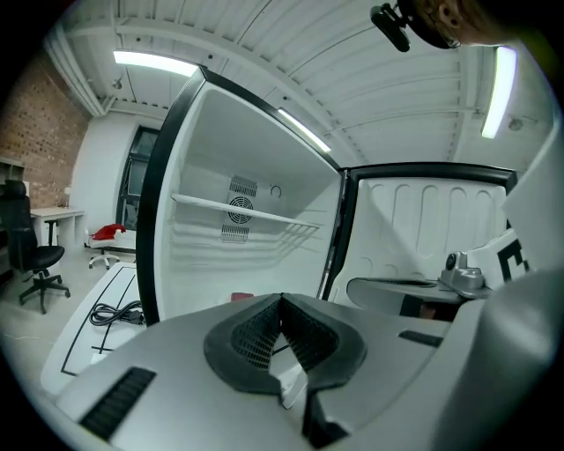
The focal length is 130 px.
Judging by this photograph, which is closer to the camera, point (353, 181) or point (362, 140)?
point (353, 181)

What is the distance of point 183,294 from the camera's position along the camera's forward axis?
0.963 ft

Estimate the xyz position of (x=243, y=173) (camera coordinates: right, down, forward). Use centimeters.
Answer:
(-11.3, -15.5, 37.9)

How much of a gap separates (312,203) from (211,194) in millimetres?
295

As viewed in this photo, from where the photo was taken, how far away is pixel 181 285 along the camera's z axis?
29.3 cm

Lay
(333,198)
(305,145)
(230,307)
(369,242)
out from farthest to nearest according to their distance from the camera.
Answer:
(333,198)
(369,242)
(305,145)
(230,307)

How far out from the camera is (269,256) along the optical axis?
1.622 feet

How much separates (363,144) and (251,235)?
115.42 inches

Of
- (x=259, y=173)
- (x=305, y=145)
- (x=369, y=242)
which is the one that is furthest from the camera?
(x=259, y=173)

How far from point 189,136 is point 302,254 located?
15.84 inches

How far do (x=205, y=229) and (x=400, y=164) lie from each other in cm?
50.8

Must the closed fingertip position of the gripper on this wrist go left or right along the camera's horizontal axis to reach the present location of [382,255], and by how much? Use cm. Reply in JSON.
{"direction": "right", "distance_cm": 21.8}

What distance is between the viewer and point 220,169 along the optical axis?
1.091ft

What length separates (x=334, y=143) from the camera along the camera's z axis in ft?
7.669

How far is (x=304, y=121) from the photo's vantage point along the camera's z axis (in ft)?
6.555

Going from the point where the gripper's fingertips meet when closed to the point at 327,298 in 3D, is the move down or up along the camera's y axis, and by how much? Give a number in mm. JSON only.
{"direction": "down", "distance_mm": 130}

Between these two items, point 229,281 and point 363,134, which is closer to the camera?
point 229,281

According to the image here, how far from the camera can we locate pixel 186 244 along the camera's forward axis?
30.1 cm

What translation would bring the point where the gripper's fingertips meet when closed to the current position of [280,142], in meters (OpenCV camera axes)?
(-0.009, -0.218, 0.129)

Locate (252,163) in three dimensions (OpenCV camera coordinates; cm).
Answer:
(-7.9, -17.1, 34.3)

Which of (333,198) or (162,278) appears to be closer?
(162,278)

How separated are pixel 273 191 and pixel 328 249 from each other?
0.874 feet

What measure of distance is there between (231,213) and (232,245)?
0.098m

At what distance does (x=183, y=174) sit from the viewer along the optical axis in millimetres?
271

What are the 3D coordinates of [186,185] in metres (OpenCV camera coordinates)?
(-0.234, -0.099, 0.283)

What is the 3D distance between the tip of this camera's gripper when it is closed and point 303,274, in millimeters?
320

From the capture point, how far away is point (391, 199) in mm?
247
